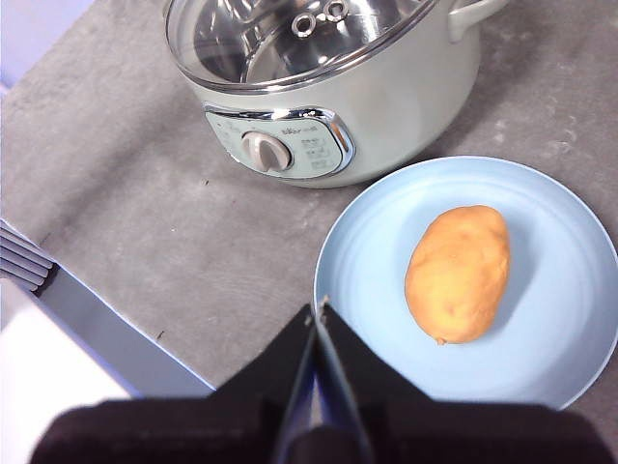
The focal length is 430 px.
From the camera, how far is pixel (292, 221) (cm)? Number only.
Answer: 39.8
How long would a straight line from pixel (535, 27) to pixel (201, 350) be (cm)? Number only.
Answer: 41.9
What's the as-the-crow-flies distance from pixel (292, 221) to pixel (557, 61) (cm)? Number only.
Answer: 27.2
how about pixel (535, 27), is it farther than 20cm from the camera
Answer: Yes.
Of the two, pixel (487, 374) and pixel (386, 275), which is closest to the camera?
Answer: pixel (487, 374)
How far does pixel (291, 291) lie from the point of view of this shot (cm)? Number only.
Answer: 36.6
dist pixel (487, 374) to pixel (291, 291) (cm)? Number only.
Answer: 16.1
